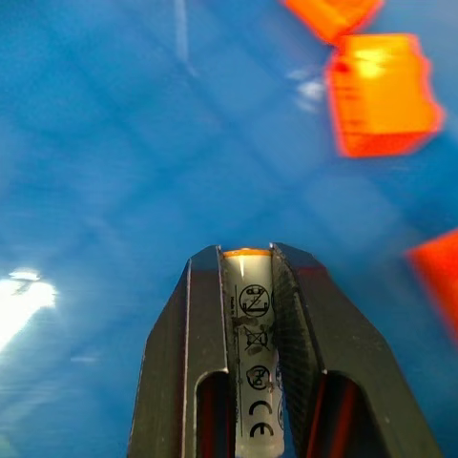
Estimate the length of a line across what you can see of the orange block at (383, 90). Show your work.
Physical size ≈ 3.9 cm
Edge pixels: (372, 35), (396, 154)
Size in the image = √((396 - 372)² + (154 - 35)²) = 121 px
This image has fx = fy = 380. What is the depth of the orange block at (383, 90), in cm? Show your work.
Depth = focal length × physical size / size in the image = 380 × 3.9 / 121 = 12.2 cm
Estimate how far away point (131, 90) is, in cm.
13.3
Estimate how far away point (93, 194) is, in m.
0.12
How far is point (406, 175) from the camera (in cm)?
12.6
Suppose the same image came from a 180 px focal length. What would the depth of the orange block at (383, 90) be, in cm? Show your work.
Depth = focal length × physical size / size in the image = 180 × 3.9 / 121 = 5.8 cm
